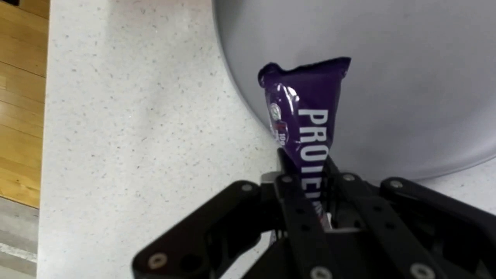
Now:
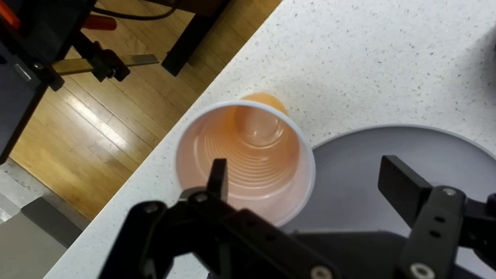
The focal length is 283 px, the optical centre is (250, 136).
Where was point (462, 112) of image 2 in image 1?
out of view
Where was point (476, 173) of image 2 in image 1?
out of view
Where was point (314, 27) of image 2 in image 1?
out of view
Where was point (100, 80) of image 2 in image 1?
out of view
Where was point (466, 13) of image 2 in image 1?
out of view
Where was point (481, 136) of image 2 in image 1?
out of view
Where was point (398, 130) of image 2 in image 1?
out of view
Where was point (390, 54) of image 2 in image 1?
out of view
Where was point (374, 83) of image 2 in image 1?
out of view
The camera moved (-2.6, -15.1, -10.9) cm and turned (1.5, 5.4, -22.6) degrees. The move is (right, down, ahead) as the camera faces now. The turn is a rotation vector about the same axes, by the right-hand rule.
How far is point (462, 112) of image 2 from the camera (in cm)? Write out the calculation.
In image 1: out of view, so can't triangulate
Depth by eye ≈ 26.2 cm
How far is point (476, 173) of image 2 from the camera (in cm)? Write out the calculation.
In image 1: out of view, so can't triangulate
Depth by eye ≈ 27.4 cm
